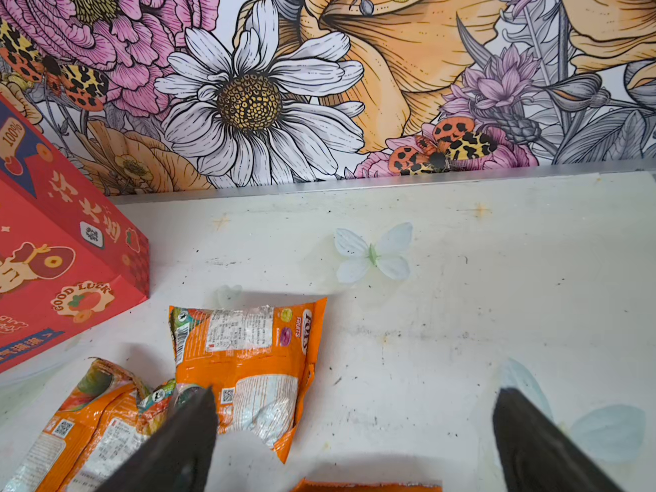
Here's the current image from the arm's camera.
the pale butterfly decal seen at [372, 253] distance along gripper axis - 29.0 cm
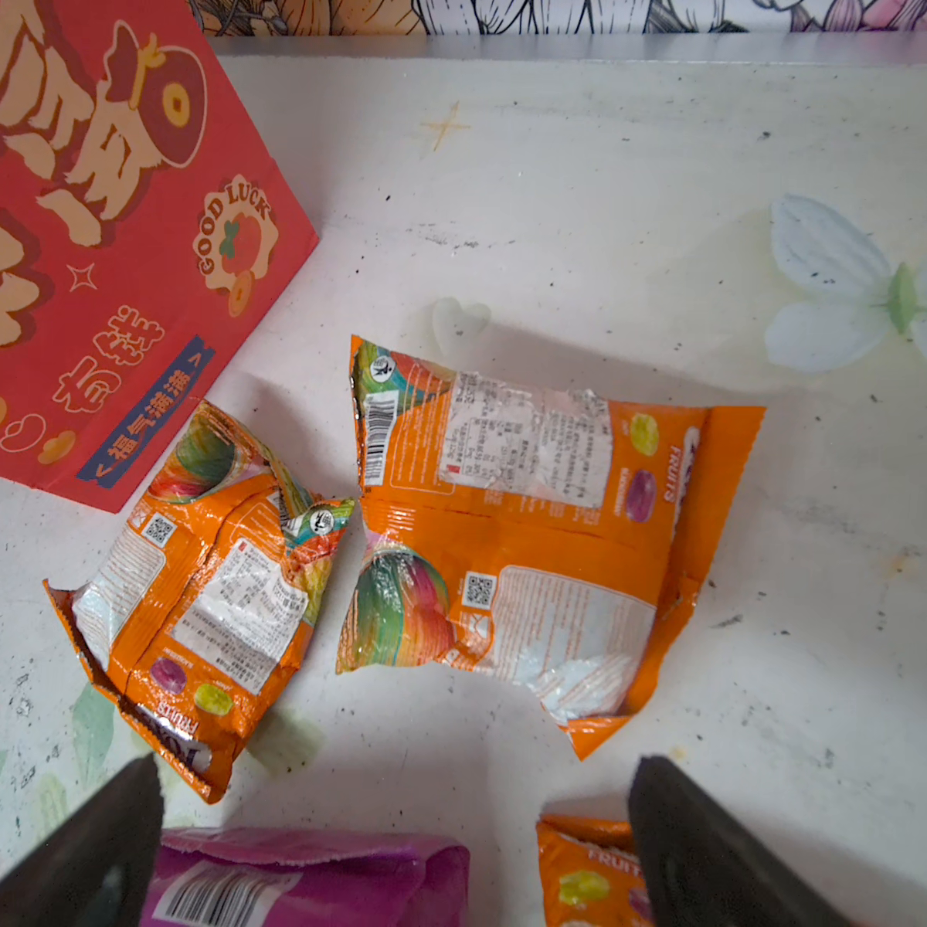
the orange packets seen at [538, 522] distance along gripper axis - 10.2 cm
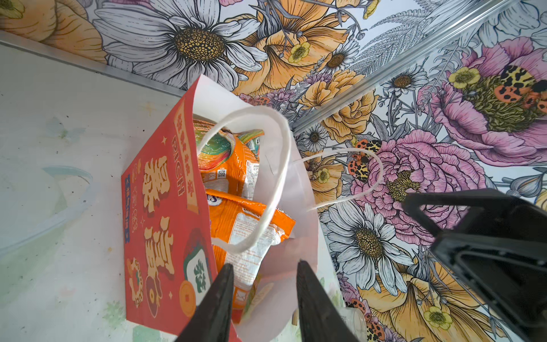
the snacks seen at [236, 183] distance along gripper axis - 15.3 cm
